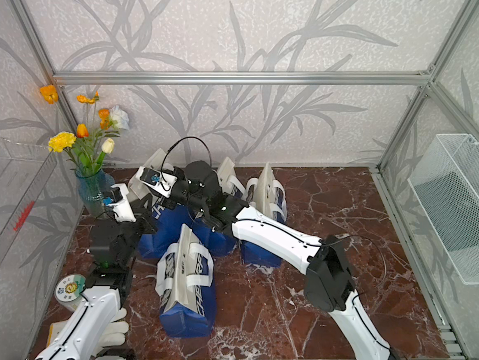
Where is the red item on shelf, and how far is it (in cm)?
(28, 209), 70.1 cm
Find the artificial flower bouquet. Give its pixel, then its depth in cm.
(86, 150), 95.0 cm
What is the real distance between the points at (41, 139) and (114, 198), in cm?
46.1
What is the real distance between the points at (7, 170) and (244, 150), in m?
0.790
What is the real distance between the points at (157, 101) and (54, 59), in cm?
32.7
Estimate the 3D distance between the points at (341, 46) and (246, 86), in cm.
30.9
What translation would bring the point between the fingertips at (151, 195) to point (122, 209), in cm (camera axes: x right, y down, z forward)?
-4.1, 3.2, -10.4
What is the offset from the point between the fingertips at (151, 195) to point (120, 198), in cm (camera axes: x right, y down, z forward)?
-4.3, 0.6, -11.0
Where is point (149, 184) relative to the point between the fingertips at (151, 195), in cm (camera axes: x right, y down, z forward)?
2.7, -2.5, -12.6
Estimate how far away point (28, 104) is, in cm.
88.0
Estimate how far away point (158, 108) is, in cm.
107.2
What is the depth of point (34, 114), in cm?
90.3
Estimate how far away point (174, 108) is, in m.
1.073
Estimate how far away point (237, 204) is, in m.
0.668
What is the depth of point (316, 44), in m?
0.909
